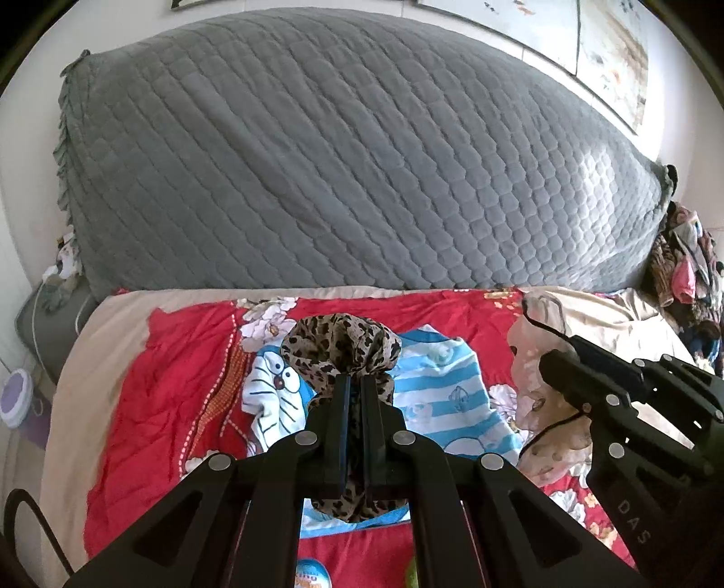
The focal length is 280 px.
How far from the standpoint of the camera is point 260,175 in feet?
1.418

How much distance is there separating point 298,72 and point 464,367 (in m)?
0.554

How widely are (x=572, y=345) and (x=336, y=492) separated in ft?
0.421

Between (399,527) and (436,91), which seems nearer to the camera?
(399,527)

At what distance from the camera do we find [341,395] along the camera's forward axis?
4.01 inches

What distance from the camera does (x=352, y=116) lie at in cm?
40.3

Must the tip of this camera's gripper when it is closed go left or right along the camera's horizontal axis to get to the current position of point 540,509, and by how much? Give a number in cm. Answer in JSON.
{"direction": "right", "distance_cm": 4.5}

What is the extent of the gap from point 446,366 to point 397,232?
0.288 metres

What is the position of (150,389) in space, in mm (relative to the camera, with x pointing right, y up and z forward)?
(-306, -117, 318)

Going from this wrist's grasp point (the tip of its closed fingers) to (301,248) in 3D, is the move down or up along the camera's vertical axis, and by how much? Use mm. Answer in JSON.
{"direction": "up", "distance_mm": 154}

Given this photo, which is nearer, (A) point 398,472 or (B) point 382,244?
(A) point 398,472

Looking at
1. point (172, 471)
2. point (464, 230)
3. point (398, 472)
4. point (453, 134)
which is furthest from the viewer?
point (464, 230)

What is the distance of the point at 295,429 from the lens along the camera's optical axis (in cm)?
33.2

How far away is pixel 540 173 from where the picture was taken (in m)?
0.499

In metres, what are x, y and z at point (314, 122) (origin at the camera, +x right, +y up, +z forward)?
(-0.075, 0.323, 0.400)

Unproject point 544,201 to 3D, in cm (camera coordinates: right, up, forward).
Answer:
(46.1, 27.0, 54.0)

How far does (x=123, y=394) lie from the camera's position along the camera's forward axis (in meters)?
0.300

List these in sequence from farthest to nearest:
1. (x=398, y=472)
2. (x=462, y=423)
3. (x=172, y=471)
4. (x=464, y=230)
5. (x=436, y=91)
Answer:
(x=464, y=230)
(x=436, y=91)
(x=462, y=423)
(x=172, y=471)
(x=398, y=472)

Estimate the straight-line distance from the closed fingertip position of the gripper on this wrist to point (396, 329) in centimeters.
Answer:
34.2

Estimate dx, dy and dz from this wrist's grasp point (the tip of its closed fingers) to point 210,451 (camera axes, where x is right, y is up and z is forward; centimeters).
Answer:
(-18.6, -14.4, 15.6)

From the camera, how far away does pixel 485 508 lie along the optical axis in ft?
0.173

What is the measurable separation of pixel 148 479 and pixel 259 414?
18.6 centimetres

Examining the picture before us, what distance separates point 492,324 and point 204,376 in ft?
1.629

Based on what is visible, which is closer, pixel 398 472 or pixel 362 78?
pixel 398 472

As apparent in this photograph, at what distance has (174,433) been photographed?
286mm

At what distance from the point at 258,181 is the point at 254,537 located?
0.508 metres

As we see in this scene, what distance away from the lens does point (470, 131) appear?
437 mm
